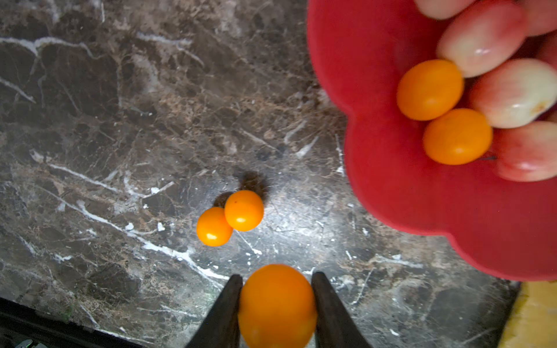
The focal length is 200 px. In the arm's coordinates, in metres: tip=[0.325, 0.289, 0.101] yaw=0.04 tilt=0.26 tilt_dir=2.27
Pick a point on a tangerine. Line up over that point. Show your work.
Tangerine: at (276, 304)
Where the gripper would land: (278, 284)
Gap right in the image ~ 0.002 m
Gap up in the image ~ 0.010 m (measured parallel to the ground, though from here the point appears below the landing spot)
Image right, in the arm's axes = (cos(yaw), sin(yaw)) = (cos(0.04), sin(0.04)) = (0.999, 0.040)
Image up, in the arm's axes = (-sin(yaw), cos(yaw)) = (-0.040, 0.999)
Move = gap right * image right + gap up * image up = 0.002 * (0.999, 0.040) + 0.010 * (-0.040, 0.999) = (0.002, 0.010) m
Goal = tip + move = (0.325, 0.289) + (0.002, 0.010) = (0.327, 0.299) m
Distance to move = sqrt(0.002**2 + 0.010**2) = 0.010 m
Lined up before moving (within 0.02 m)? 0.010 < 0.02, so yes
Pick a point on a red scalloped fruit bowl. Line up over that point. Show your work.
Red scalloped fruit bowl: at (392, 180)
Where the gripper would land: (278, 284)
Gap right in the image ~ 0.065 m
Gap up in the image ~ 0.037 m
Image right, in the arm's axes = (cos(yaw), sin(yaw)) = (cos(0.04), sin(0.04)) = (0.999, 0.040)
Image up, in the arm's axes = (-sin(yaw), cos(yaw)) = (-0.040, 0.999)
Move = gap right * image right + gap up * image up = 0.065 * (0.999, 0.040) + 0.037 * (-0.040, 0.999) = (0.063, 0.040) m
Goal = tip + move = (0.325, 0.289) + (0.063, 0.040) = (0.388, 0.329) m
Distance to move = sqrt(0.063**2 + 0.040**2) = 0.075 m
Lined up before moving (within 0.02 m)? 0.075 >= 0.02, so no
